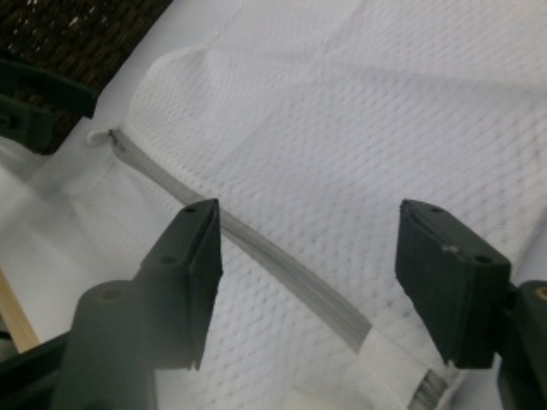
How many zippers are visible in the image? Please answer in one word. One
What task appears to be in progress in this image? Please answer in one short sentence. The gripper appears to be handling a zippered mesh fabric item lying on a flat surface.
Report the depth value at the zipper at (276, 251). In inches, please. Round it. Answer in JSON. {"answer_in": 7}
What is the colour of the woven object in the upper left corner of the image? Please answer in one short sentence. The woven object is dark brown.
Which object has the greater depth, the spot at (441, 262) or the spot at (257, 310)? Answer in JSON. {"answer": "spot at (257, 310)"}
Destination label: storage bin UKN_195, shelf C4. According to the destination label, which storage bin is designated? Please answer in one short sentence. The designated storage bin is UKN_195.
